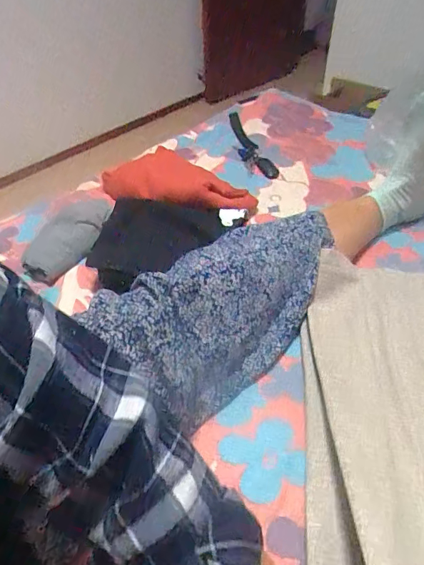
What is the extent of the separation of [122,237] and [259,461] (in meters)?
0.382

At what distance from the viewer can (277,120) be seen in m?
1.033

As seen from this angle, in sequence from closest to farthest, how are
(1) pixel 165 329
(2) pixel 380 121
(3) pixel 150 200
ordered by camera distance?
(1) pixel 165 329 < (3) pixel 150 200 < (2) pixel 380 121

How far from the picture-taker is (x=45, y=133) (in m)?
1.167

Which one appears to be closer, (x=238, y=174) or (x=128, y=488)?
(x=128, y=488)

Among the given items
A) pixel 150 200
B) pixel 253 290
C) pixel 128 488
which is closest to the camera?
pixel 128 488

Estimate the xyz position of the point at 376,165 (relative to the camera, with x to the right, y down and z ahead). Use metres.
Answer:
(0.312, -0.223, 0.825)

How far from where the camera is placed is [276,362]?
54.9 cm

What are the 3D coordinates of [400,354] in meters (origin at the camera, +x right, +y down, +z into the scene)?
(0.230, 0.089, 0.531)

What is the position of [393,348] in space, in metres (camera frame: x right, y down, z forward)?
(0.225, 0.082, 0.537)

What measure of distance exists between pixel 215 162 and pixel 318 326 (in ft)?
1.527

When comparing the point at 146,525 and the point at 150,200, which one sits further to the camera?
the point at 150,200

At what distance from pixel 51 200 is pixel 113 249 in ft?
0.812

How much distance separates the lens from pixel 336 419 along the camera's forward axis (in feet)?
1.428

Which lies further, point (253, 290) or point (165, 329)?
point (253, 290)

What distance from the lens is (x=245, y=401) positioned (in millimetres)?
520

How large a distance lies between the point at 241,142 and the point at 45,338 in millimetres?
788

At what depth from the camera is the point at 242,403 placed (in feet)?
1.703

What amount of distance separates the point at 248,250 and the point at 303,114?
58.2cm

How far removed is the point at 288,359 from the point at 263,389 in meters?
0.052

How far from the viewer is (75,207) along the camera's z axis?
2.517 feet

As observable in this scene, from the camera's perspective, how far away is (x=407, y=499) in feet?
1.259

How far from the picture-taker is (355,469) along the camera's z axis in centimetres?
38.7
